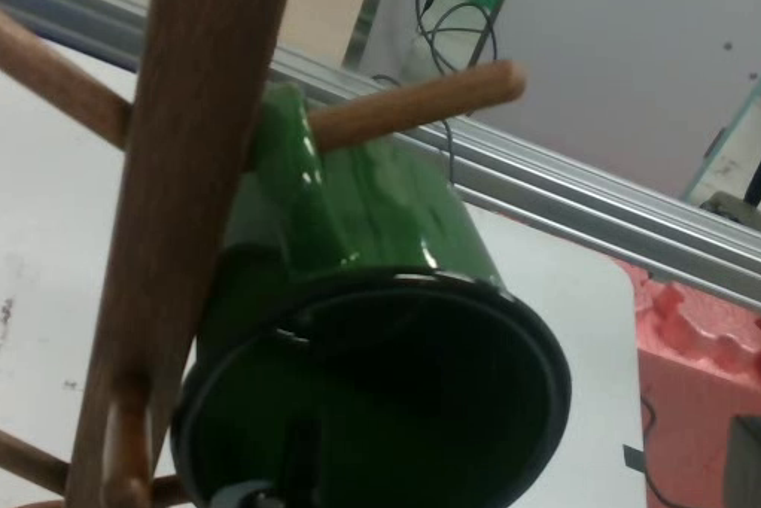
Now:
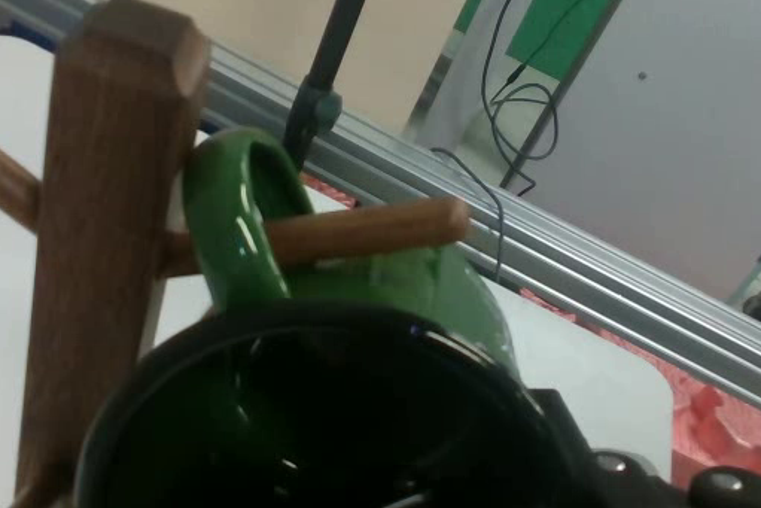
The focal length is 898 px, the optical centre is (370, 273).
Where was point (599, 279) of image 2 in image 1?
[557, 190]
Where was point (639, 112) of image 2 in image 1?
[574, 20]
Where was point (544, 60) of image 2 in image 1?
out of view
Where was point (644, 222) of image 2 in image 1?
[590, 131]
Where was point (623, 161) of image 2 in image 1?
[564, 72]
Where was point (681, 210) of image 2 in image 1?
[625, 115]
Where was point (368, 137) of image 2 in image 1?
[308, 72]
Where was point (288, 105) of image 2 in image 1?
hidden
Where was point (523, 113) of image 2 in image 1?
[463, 48]
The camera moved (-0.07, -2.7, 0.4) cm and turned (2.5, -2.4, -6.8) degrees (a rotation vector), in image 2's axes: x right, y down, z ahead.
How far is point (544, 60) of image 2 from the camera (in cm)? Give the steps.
Same point in image 1: out of view, so can't triangulate
Estimated depth ≈ 264.2 cm
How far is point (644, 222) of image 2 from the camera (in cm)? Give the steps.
Same point in image 1: (590, 131)
Lens distortion: small
Corrected for the turn = (590, 131) rotated by (-2.5, 2.4, 6.8) degrees = (642, 199)
Disparity in y = 199 − 222 = -23 px
Pixels from centre = 199 − 273 = -74 px
Depth = (focal length × move down − pixels from centre × move ahead) ÷ disparity = (898 × (-2.7) − (-74) × 0.4) ÷ (-23) = (-2424.6 − (-29.6)) ÷ (-23) = -2395 ÷ (-23) = 104.1 cm
